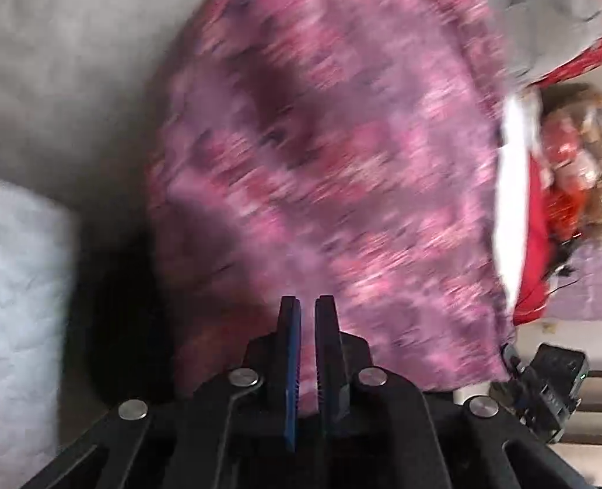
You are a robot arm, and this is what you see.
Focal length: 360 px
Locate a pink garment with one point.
<324, 135>
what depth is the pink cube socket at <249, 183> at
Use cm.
no pink cube socket visible
